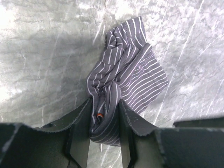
Query: Is the underwear @ (x=126, y=80) left or right of the robot hand?
Result: right
Query: Give me the depth of the orange-red tag @ (x=100, y=115). Measure in centimetres.
Result: 13.3 cm
Query: How far do I need to slide sideways to line up with the orange-red tag @ (x=100, y=115) (centimetres)?
Result: 0.5 cm left
Query: what's the forward distance to the underwear @ (x=126, y=80) from the fingertips along the gripper's pointing direction
Measure in centimetres.
Result: 1.9 cm
